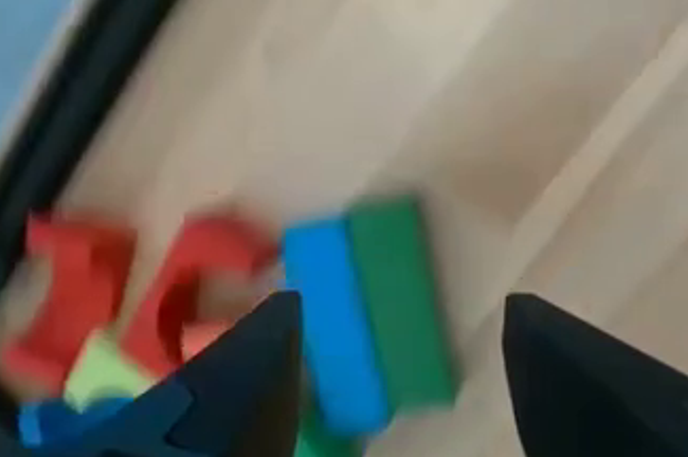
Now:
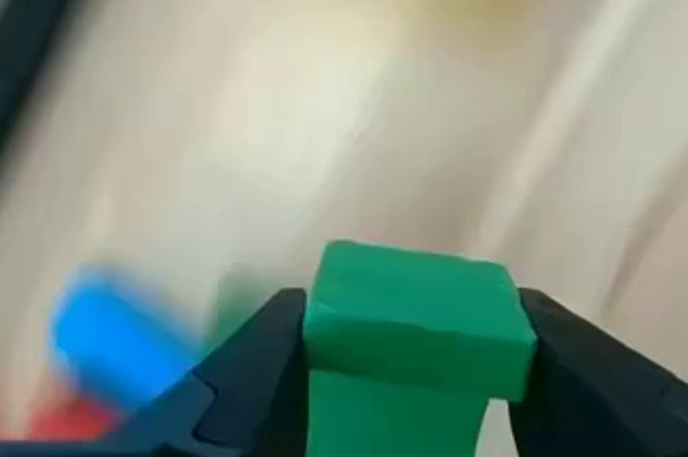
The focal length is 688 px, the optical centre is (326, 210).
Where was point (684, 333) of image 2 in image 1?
out of view
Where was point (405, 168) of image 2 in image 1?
[540, 62]
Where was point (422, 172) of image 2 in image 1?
[556, 68]
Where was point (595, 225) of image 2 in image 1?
out of view
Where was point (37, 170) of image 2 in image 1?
[192, 25]
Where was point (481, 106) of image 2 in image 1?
[628, 9]
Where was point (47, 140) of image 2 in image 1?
out of view
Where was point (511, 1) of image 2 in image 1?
out of view
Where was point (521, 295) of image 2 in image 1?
on the gripper
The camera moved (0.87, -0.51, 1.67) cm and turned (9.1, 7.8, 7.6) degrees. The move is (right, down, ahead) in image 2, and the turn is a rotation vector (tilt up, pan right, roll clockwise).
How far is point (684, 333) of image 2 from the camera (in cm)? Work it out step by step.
Match in image 1: out of view, so can't triangulate
Depth by eye ≈ 20.2 cm
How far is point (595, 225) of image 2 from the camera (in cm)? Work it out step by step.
Match in image 1: out of view, so can't triangulate
Depth by eye ≈ 20.4 cm
